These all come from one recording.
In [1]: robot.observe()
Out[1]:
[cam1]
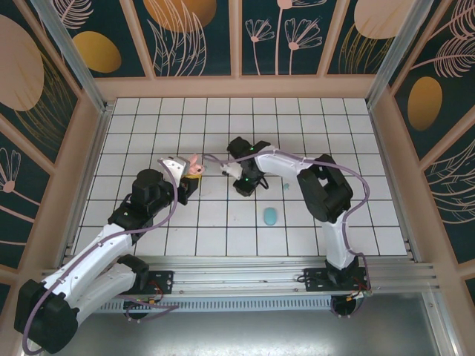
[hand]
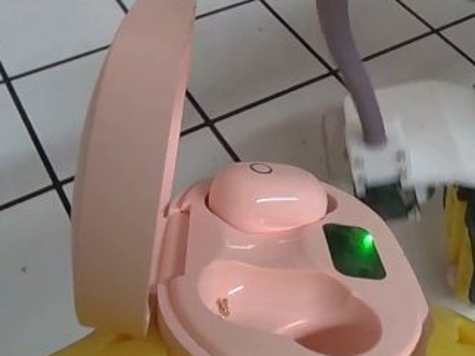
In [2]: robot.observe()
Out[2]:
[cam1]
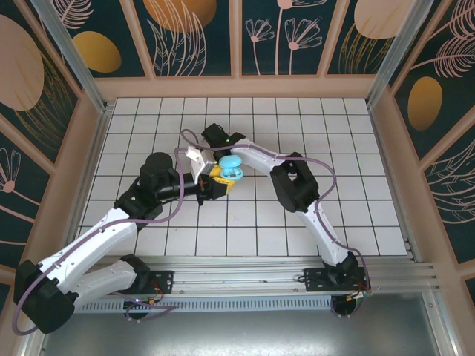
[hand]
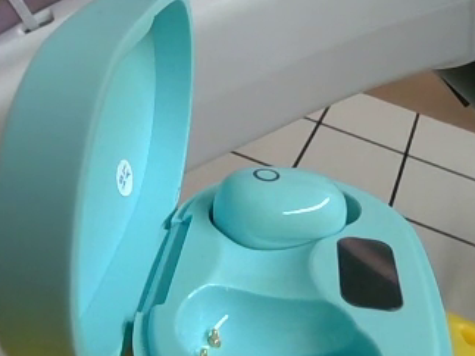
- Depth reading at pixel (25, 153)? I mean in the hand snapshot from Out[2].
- 2.5 inches
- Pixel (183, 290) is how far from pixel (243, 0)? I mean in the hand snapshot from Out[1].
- 16.0 inches
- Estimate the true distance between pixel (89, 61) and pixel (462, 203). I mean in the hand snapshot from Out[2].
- 22.1 inches
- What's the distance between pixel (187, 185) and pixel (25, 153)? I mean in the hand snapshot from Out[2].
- 18.5 inches
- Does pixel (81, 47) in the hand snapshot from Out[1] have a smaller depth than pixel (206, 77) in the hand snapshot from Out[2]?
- no
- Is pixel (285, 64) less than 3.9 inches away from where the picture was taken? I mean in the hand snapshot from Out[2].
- no
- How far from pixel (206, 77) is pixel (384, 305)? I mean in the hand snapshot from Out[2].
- 3.2 inches
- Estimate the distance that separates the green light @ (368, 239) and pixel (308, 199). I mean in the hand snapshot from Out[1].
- 0.5 inches
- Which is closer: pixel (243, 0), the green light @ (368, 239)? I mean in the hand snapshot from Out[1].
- the green light @ (368, 239)
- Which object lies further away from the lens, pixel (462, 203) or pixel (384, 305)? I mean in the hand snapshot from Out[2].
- pixel (462, 203)
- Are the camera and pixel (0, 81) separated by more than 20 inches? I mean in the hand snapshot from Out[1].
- no
